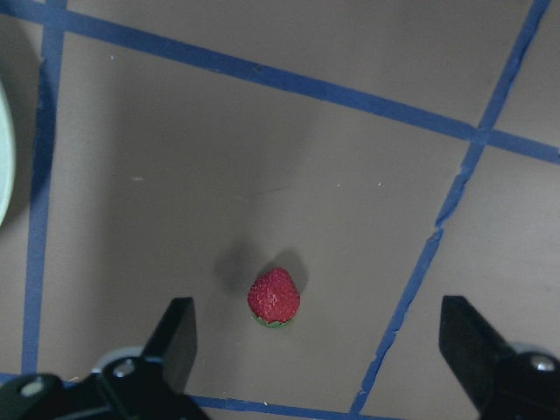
Swinging the camera left or right: which one points it more at the plate near (6, 127)?
Left
Poking the plate near (6, 127) so it moves away from the image's vertical centre line: left or right side?
Right
